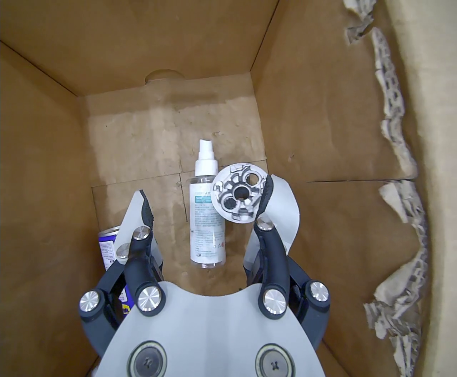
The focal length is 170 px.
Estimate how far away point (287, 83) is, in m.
0.134
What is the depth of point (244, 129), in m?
0.210
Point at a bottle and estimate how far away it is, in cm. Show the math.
Position in the image: (207, 228)
Endpoints: (205, 140), (208, 267)
Size in the image = sqrt((208 - 205)^2 + (267 - 140)^2) = 127 px
Physical size: about 13.3 cm
Distance from the camera = focal length * physical size / size in the image = 170 * 13.3 / 127 = 17.8 cm
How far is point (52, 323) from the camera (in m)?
0.131
